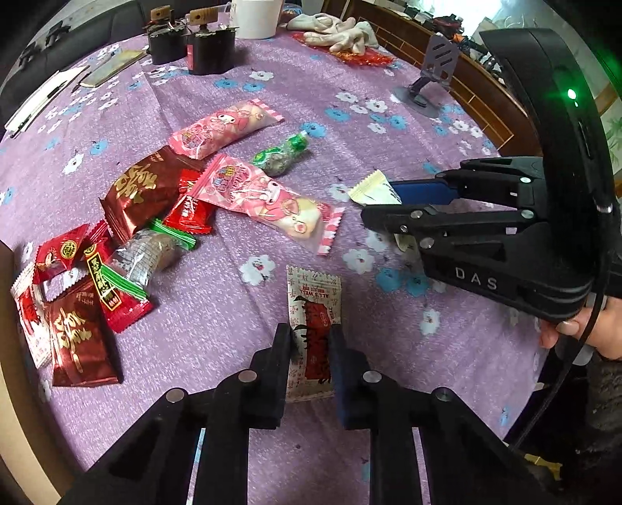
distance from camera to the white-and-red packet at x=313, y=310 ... 0.126 metres.
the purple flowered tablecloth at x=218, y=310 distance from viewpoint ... 0.128 metres.
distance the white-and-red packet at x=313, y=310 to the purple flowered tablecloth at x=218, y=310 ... 0.054 metres.
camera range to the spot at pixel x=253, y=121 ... 0.167 metres.
